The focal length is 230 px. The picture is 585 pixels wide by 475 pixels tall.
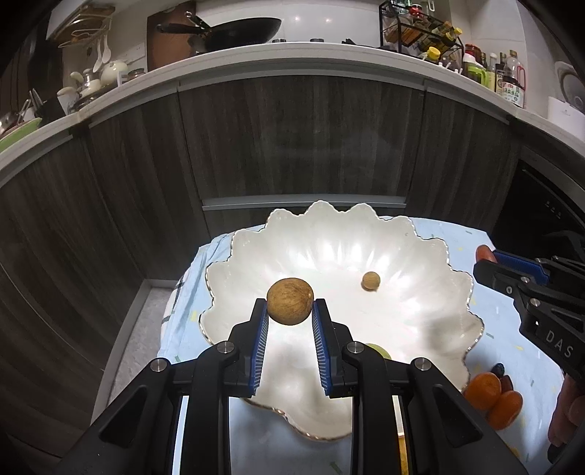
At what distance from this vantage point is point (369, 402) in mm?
49

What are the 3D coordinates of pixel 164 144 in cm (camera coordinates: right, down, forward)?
(-32.6, -27.1, 47.1)

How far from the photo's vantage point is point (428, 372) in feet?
0.19

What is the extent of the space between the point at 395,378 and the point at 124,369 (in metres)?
0.94

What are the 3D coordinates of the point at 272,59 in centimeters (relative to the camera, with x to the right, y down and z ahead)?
(-3.6, -39.1, 34.1)

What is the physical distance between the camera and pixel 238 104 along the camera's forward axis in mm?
423

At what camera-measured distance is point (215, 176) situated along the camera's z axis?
0.54 m

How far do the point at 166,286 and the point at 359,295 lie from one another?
2.814ft

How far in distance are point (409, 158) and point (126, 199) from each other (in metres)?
0.84

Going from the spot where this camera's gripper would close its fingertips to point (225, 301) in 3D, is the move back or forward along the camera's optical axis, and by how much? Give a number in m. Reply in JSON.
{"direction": "forward", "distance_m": 0.080}

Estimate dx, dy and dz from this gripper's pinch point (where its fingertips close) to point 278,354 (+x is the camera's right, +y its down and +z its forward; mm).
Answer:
(-11, 71, 77)

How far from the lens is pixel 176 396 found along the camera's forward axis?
0.193 feet

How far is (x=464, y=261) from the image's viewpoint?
301 mm

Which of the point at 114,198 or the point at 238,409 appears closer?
the point at 238,409

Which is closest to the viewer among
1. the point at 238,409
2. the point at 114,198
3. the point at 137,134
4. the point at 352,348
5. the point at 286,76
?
the point at 352,348

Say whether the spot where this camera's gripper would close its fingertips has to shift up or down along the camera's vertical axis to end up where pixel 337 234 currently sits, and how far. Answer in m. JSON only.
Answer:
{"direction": "up", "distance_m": 0.055}

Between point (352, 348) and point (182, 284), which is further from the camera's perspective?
point (182, 284)

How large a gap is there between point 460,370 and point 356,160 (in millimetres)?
500

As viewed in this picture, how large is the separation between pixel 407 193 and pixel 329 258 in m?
0.41

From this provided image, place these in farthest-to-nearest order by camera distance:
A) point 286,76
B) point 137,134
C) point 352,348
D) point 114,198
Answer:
1. point 114,198
2. point 137,134
3. point 286,76
4. point 352,348

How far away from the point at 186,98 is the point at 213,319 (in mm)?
501

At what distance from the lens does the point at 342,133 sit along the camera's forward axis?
1.530 feet

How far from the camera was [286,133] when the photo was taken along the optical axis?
1.547 feet

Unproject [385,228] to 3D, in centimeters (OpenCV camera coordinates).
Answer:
(13.2, -2.7, 29.2)

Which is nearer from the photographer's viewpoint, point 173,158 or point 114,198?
point 173,158

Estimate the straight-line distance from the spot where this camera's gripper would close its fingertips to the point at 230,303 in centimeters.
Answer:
10.5

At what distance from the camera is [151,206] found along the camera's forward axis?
593 mm
